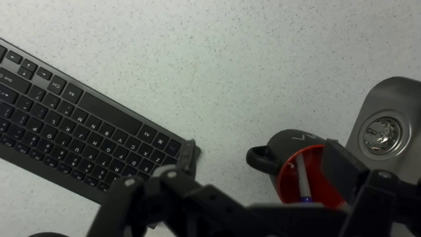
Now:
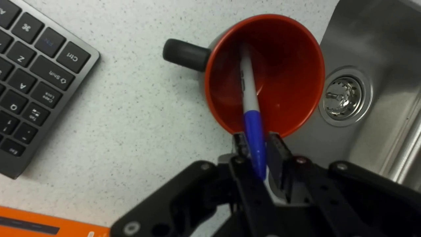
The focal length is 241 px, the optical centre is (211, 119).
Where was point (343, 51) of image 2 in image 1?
[380, 99]
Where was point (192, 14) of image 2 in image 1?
[258, 117]
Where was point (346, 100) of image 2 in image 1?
[386, 135]
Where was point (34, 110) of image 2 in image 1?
hidden
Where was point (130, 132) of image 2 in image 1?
hidden
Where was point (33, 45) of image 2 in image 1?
[163, 150]
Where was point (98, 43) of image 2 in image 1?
[199, 142]
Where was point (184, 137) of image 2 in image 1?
[255, 196]
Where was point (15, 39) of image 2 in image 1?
[154, 148]
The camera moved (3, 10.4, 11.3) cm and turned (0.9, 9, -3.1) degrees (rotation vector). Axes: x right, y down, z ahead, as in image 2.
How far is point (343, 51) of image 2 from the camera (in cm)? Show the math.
Match in image 1: (380, 99)
Lens distortion: small
Without the rotation = (380, 99) rotated by (-0.9, -9, 3.1) degrees = (329, 112)
Parallax in y = 112 - 51 = 61 px
Pixels from centre = 112 - 119 = -7 px
Depth = (focal length * move down - pixels from centre * move ahead) / parallax = (241 * 10.4 - (-7) * 11.3) / 61 = (2506.4 - (-79.1)) / 61 = 2585.5 / 61 = 42.4 cm
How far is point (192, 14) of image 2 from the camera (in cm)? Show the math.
Match in image 1: (258, 117)
Lens distortion: small
Without the rotation = (258, 117) rotated by (-0.9, -9, 3.1) degrees = (220, 122)
Parallax in y = 122 - 14 = 108 px
Pixels from centre = 122 - 119 = 3 px
Depth = (focal length * move down - pixels from centre * move ahead) / parallax = (241 * 10.4 - 3 * 11.3) / 108 = (2506.4 - 33.9) / 108 = 2472.5 / 108 = 22.9 cm
